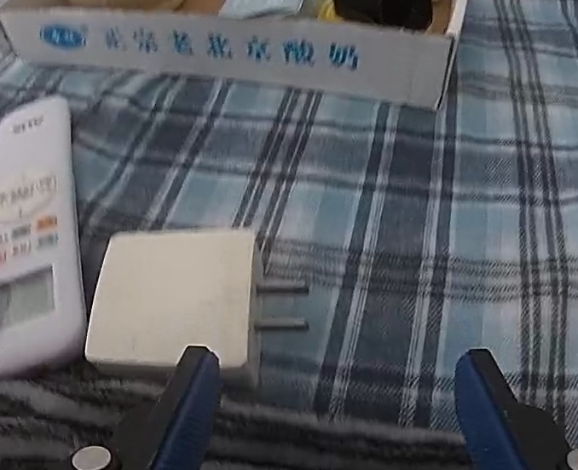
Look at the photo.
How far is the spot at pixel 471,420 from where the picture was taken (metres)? 0.096 metres.
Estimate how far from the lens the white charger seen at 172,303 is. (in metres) 0.146 metres, roughly.
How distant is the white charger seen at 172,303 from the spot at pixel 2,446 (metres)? They're about 0.065 metres apart.
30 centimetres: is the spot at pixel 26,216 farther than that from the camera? No
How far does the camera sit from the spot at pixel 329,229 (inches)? It's 7.2 inches away.
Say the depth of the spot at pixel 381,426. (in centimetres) Somewhere near 12.7 centimetres.
